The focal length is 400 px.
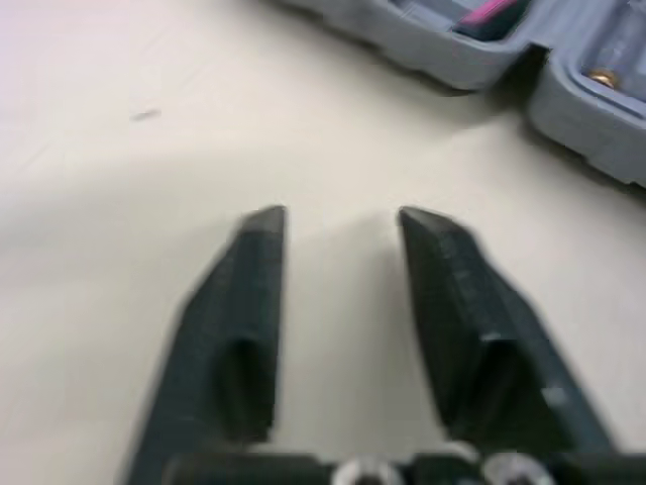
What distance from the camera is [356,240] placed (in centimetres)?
10.4

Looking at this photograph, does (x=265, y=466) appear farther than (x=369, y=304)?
No

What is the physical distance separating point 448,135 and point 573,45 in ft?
0.141

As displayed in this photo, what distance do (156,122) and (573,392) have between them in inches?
4.94

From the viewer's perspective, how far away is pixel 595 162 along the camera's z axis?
11.7 cm

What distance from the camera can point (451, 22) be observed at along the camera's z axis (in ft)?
0.444

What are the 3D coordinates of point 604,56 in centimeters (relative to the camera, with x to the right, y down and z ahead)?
(9.3, -6.2, 13.0)

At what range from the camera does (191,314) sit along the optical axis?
0.222 ft

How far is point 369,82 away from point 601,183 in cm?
8.0

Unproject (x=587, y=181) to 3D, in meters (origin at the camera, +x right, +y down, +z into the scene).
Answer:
(0.082, -0.019, 0.122)

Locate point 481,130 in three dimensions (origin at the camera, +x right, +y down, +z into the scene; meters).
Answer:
(0.051, -0.036, 0.128)

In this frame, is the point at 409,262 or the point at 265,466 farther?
the point at 409,262

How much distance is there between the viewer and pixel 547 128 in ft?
0.389

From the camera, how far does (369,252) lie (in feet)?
0.337

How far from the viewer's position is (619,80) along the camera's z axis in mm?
127

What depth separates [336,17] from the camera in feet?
0.420

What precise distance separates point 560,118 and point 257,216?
0.093 meters

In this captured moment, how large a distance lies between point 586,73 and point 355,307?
0.346ft

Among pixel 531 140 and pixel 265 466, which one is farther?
pixel 531 140

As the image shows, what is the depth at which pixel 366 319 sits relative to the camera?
9.2 cm
